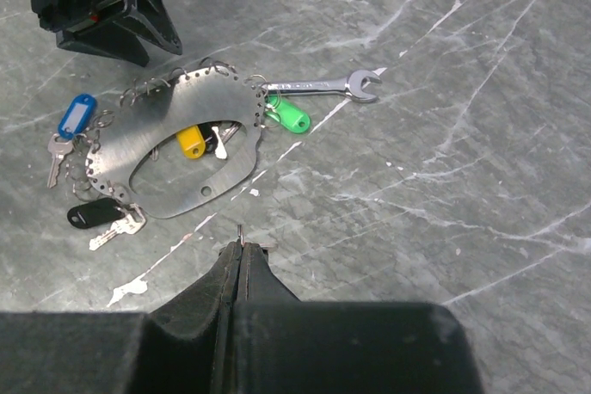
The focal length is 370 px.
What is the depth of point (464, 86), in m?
0.350
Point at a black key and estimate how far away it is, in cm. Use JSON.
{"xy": [93, 212], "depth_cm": 31.6}
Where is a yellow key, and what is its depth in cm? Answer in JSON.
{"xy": [188, 140], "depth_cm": 33.6}
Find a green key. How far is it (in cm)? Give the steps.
Position in the image: (290, 115)
Endpoints: (265, 101), (309, 129)
Apparent size = √((309 − 265)² + (129 − 101)²) = 52 px
Real size ≈ 4.9 cm
Distance from the camera = focal length × real size / apparent size = 370 × 4.9 / 52 = 34.9 cm
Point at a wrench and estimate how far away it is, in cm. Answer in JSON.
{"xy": [323, 87], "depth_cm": 35.1}
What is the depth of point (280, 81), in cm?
35.6
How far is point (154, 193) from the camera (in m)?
0.330
